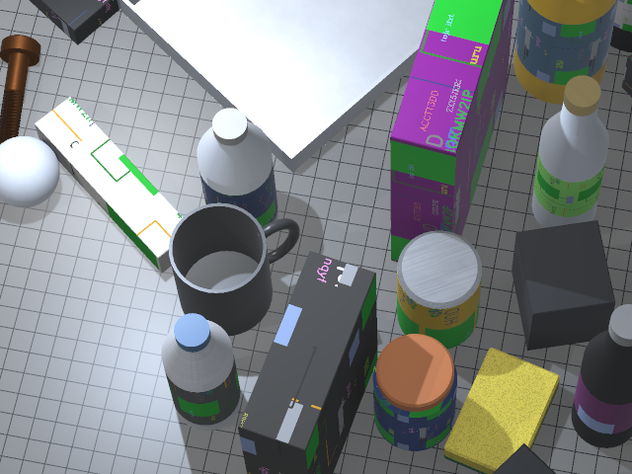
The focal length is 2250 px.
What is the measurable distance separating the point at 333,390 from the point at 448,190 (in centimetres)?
20.3

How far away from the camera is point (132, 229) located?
2.060m

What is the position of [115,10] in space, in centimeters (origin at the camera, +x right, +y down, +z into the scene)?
(-19.5, -22.0, 218.8)

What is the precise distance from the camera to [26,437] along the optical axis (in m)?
2.022

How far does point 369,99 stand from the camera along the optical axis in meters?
2.133

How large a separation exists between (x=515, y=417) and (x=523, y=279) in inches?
4.78

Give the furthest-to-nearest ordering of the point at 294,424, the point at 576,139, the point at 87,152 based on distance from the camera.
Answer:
the point at 87,152, the point at 576,139, the point at 294,424

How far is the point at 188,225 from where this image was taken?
6.570ft

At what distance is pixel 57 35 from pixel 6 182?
0.638ft

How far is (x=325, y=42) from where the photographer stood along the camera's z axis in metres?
2.169

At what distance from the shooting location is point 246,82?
7.070 feet

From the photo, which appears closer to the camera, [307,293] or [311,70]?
[307,293]

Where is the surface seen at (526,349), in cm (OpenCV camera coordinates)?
(19.1, 10.2, 204.0)

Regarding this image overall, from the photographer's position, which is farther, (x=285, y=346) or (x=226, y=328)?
(x=226, y=328)

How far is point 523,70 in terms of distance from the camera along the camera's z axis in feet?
6.949

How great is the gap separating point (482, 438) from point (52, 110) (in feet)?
1.673

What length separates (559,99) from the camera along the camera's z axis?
2.129 m

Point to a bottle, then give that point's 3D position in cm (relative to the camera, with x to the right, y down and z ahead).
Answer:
(201, 372), at (-9.6, 11.5, 190.1)
